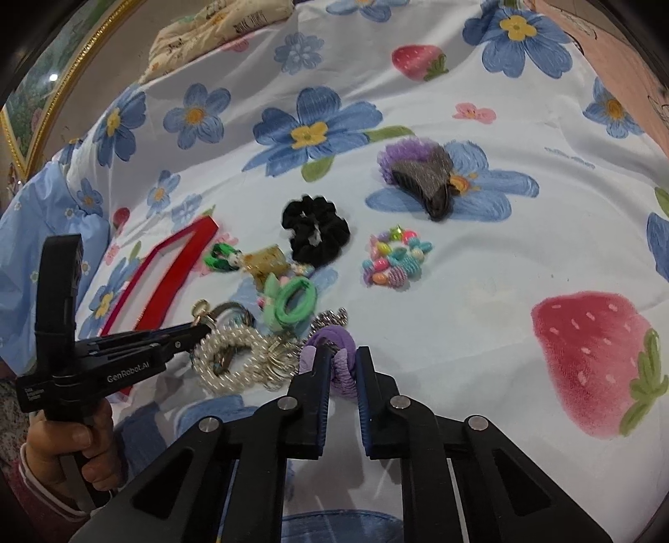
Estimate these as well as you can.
| camera-to-black scrunchie at pixel 310,217 distance | 10 inches |
| the black scrunchie at pixel 310,217 breadth | 2 inches |
| camera depth of the purple scrunchie at pixel 345,359 | 5 inches |
